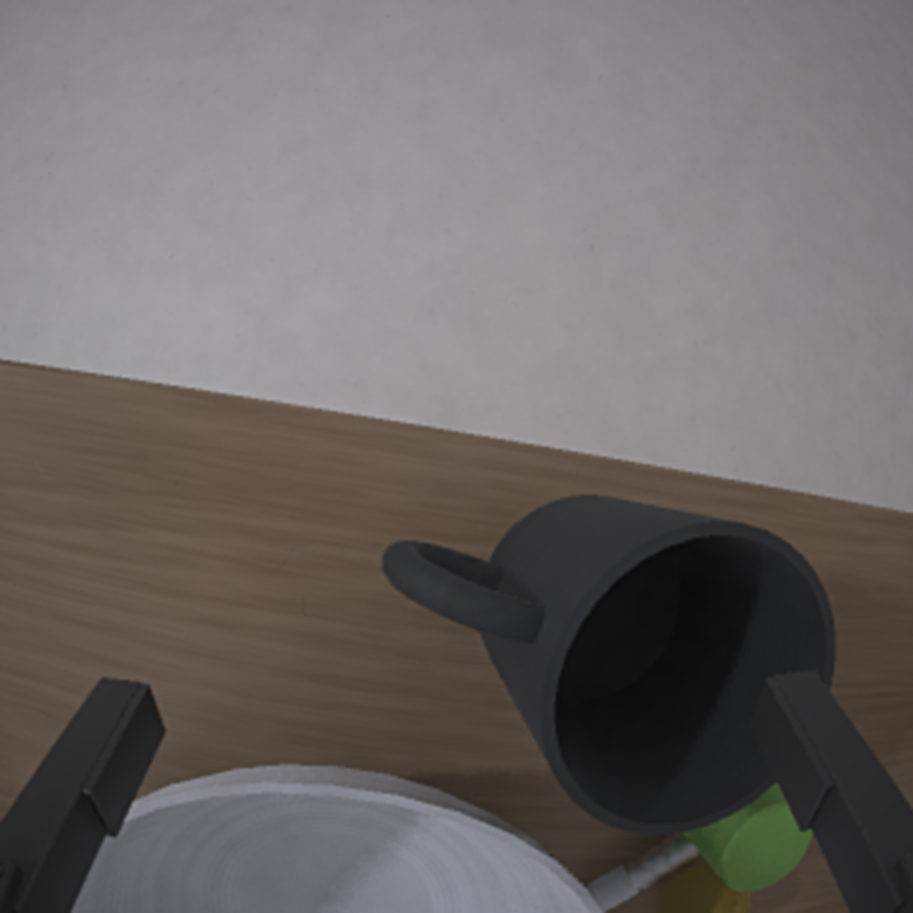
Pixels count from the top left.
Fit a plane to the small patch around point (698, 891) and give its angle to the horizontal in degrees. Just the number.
90
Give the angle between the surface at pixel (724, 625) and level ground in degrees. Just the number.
90
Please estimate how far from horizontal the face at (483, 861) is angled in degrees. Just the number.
42
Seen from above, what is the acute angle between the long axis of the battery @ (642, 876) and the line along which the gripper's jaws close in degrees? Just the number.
28
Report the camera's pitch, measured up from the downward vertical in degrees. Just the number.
7
